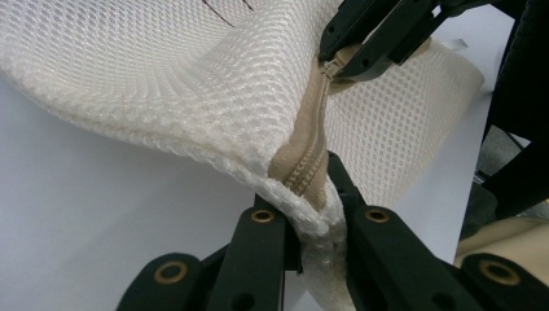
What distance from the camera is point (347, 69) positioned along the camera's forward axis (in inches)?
4.08

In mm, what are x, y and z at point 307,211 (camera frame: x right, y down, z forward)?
(8, 14, 71)

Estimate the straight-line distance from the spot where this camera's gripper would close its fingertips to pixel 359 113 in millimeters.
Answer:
70

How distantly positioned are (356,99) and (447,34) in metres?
0.201

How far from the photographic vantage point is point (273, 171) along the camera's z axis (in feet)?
0.245

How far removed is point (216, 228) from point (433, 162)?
0.498ft

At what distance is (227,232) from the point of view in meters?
0.123

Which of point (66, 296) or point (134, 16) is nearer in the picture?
point (66, 296)

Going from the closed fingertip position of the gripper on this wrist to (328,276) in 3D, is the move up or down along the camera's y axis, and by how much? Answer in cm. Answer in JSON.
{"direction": "down", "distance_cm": 2.6}

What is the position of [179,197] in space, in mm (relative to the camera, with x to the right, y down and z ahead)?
(-42, 18, 123)

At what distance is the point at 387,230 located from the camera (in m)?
0.063

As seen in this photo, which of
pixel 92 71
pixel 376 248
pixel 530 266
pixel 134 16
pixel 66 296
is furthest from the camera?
pixel 530 266

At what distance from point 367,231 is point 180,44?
150 millimetres

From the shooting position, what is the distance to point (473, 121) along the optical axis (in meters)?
0.229

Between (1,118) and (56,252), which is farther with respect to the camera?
(1,118)

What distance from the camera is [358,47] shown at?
0.363 feet

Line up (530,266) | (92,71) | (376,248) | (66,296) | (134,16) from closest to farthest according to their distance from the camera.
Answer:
(376,248) < (66,296) < (92,71) < (134,16) < (530,266)

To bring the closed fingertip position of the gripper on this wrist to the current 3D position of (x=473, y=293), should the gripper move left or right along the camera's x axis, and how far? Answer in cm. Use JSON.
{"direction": "right", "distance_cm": 2.8}

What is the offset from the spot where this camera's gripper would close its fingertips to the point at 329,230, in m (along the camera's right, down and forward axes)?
(0.004, 0.012, -0.042)

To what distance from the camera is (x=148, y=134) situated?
8.0cm

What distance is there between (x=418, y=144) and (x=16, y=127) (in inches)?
8.07

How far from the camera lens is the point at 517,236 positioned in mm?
209

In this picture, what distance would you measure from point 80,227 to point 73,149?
36 mm

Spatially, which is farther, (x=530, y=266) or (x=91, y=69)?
(x=530, y=266)

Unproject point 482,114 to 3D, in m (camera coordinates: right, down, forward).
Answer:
(0.176, -0.035, 0.237)

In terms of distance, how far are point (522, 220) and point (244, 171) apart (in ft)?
0.914

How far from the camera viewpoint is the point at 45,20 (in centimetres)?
11.0
